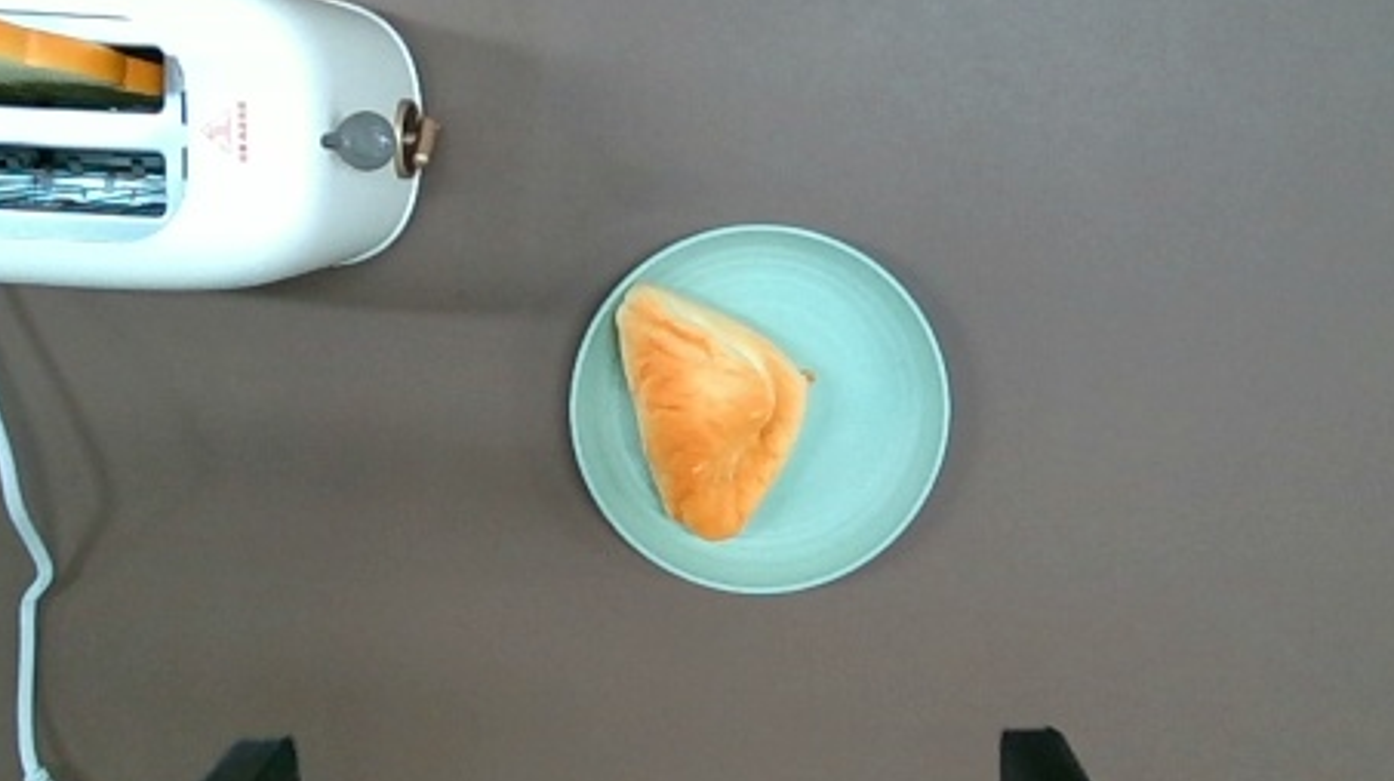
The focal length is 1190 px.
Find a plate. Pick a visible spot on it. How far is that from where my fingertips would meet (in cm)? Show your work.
Where the fingertips would meet: pixel (662, 723), depth ≈ 15.5 cm
Plate: pixel (884, 450), depth ≈ 64.0 cm
Forward = object depth - fingertip depth = 64.0 - 15.5 = 48.5 cm
Right of the fingertips ≈ 8.9 cm
Down from the fingertips ≈ 1.9 cm
Straight-line distance = √(forward² + right² + down²) = √(48.5² + 8.9² + 1.9²) = 49.3 cm
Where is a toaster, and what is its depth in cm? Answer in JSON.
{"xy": [263, 146], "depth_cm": 46.9}
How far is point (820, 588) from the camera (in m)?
0.661
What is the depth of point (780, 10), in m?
0.613
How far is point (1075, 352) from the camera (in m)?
0.639
